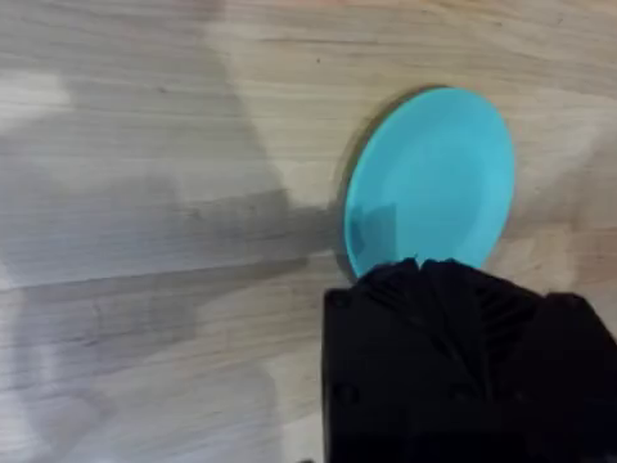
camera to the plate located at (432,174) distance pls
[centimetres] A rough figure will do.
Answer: 24
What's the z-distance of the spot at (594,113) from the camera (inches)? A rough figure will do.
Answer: 12
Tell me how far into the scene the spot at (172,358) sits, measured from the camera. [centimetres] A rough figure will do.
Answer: 20
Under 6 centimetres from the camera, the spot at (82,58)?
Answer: Nope.
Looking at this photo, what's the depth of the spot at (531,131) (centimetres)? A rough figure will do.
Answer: 28
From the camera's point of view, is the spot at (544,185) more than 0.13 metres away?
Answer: Yep.
